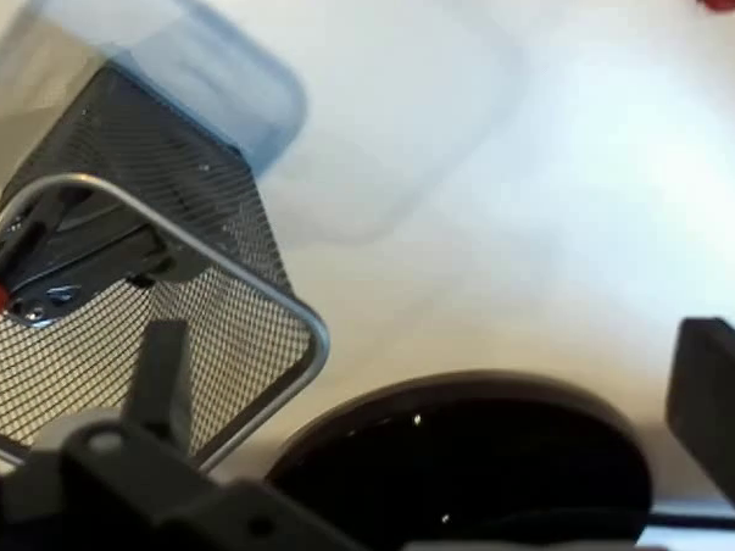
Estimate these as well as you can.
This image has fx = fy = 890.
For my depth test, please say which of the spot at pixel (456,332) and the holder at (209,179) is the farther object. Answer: The spot at pixel (456,332) is more distant.
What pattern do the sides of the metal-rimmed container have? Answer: They have a fine wire mesh pattern of small grid-like openings.
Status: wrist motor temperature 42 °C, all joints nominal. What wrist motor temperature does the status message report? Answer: 42 °C
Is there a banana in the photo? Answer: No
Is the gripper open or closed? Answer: Open
